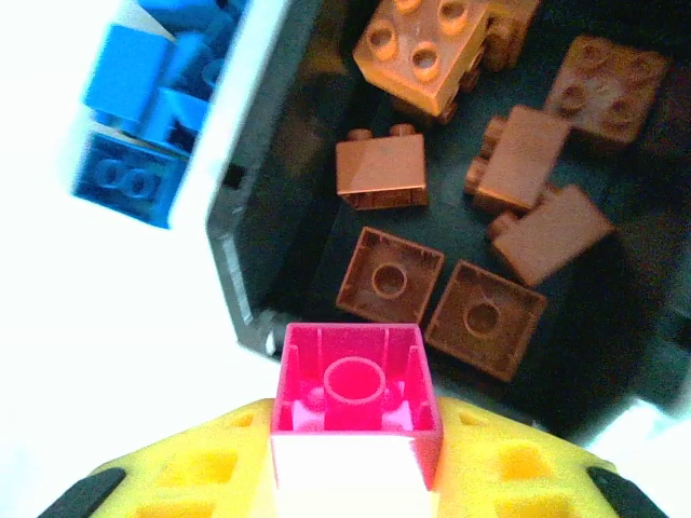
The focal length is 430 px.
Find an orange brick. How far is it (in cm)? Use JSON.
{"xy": [606, 85], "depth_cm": 14.6}
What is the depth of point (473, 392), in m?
0.130
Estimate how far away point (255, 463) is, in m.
0.065
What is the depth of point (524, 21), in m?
0.145
